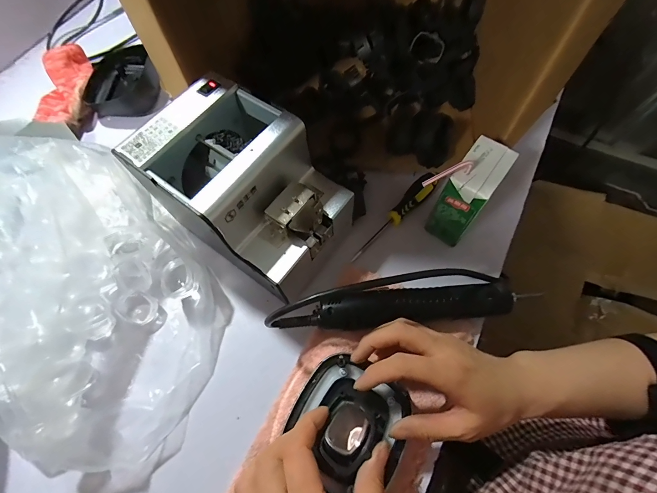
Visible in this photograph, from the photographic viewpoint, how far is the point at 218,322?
14.26 inches

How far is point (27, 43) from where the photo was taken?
1.842 ft

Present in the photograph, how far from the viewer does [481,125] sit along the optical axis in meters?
0.410

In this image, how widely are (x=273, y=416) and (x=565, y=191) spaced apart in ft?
2.561

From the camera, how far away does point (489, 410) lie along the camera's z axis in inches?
10.37

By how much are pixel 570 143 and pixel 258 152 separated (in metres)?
1.139

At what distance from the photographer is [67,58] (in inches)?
19.84

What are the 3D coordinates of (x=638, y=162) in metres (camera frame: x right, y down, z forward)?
(0.949, -0.256, 0.990)

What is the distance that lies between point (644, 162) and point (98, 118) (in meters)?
1.399

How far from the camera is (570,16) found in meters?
0.251

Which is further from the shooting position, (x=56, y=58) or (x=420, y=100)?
(x=56, y=58)

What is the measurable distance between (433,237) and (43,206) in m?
0.434

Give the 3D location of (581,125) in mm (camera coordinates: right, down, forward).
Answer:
(677, -322, 864)

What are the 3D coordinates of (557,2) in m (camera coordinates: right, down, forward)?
(0.196, -0.209, 0.276)

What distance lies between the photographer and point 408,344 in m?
0.279

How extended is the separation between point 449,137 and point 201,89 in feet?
0.927

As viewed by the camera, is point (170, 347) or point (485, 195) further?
point (170, 347)

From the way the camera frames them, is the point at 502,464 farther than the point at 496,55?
No

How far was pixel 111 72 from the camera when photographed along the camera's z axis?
0.518 metres

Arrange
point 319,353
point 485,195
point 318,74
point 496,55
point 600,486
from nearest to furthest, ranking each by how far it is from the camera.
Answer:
point 600,486 < point 485,195 < point 319,353 < point 496,55 < point 318,74

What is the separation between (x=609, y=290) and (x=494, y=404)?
0.622m

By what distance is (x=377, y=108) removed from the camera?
43.6 cm

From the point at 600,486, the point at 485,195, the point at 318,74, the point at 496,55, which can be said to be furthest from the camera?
the point at 318,74
